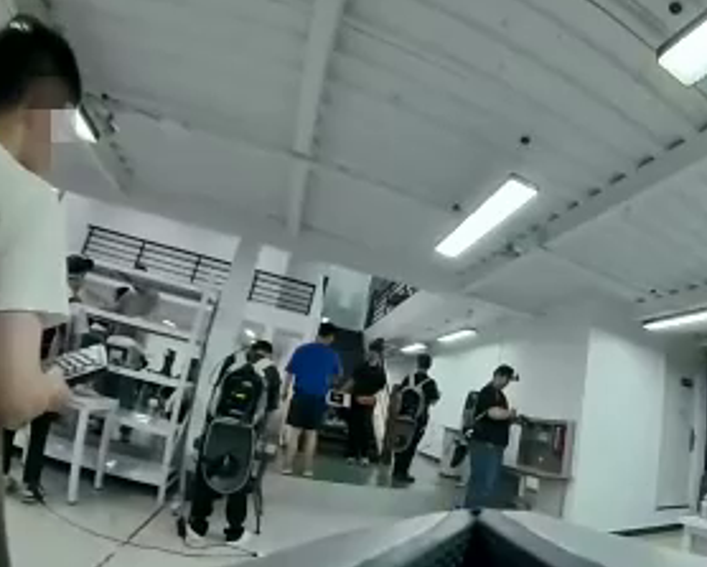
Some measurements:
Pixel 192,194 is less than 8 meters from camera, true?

yes

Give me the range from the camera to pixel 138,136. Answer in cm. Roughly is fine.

339 centimeters

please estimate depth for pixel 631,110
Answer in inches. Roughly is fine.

66 inches

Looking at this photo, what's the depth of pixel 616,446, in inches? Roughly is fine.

133 inches

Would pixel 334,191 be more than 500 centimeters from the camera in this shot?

no

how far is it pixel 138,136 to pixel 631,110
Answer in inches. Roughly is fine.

152 inches

